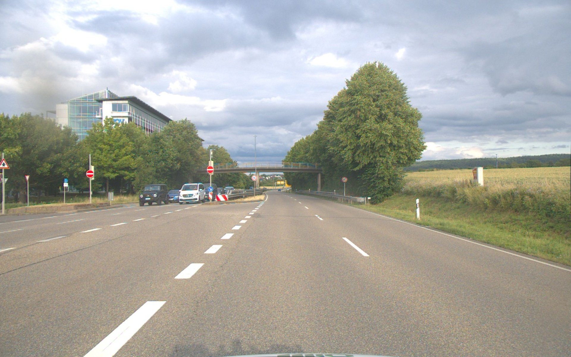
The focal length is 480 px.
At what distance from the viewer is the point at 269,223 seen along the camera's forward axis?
19.9 m

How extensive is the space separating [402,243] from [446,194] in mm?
18349

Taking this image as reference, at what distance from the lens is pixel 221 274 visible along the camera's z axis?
28.1 ft

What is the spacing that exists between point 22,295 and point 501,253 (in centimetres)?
1001

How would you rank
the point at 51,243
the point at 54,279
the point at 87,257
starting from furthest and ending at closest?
the point at 51,243 → the point at 87,257 → the point at 54,279

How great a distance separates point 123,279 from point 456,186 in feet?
83.8

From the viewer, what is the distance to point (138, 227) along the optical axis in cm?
1861

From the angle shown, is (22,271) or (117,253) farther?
(117,253)

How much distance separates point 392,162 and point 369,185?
12.5 ft

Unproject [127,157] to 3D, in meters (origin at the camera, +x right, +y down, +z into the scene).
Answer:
(-25.64, -2.77, 75.46)

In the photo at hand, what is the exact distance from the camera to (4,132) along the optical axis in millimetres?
46252

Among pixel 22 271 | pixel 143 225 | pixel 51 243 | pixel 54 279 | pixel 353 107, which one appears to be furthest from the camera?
pixel 353 107

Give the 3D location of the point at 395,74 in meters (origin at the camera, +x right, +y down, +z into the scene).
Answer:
(11.22, -10.18, 50.91)

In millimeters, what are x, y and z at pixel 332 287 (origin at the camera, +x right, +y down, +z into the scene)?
(659, 1636, 7386)

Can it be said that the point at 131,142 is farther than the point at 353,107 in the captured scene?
Yes

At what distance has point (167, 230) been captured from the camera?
17.0 meters

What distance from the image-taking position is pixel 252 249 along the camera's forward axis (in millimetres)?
11847

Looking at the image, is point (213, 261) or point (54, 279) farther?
point (213, 261)

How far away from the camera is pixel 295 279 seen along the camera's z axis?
26.5 ft

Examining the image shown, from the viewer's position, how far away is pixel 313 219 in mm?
22518

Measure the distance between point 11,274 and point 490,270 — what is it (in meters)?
8.76

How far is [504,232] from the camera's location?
17.2m

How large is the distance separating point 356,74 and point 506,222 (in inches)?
1207
